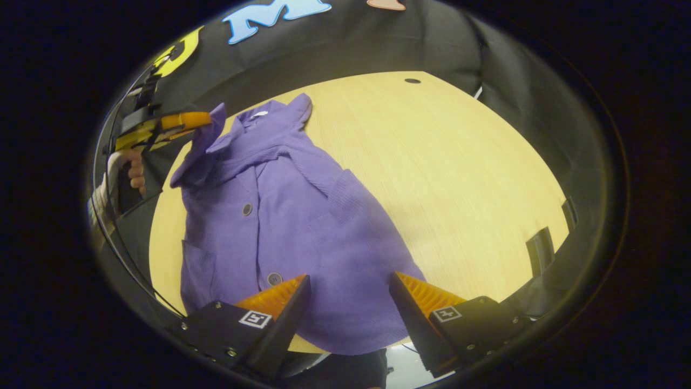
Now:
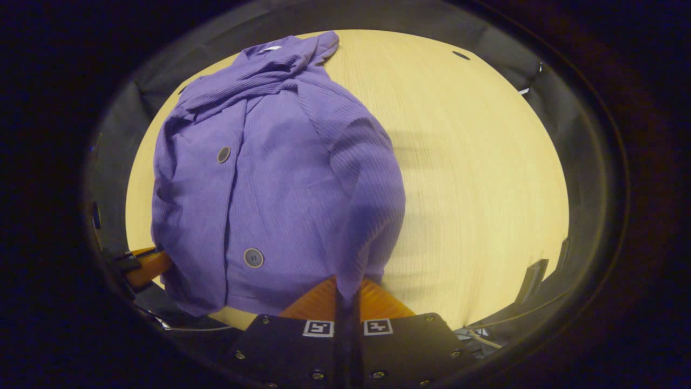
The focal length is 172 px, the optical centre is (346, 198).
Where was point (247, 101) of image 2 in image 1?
[255, 168]
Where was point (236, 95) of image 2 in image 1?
[245, 162]
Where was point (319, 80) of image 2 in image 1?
[304, 146]
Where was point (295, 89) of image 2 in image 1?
[288, 156]
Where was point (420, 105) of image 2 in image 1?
[382, 146]
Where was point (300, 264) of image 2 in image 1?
[320, 278]
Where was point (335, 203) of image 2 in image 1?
[336, 230]
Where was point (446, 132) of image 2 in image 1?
[406, 161]
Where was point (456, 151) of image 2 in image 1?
[417, 173]
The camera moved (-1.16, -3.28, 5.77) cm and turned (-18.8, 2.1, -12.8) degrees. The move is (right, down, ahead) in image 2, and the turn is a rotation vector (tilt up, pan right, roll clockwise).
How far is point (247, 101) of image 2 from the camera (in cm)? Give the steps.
In image 1: (255, 168)
Lens distortion: too large to triangulate
Depth by eye ≈ 17.9 cm
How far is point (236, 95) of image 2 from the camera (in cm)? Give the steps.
In image 1: (245, 162)
Lens distortion: too large to triangulate
Depth by eye ≈ 16.7 cm
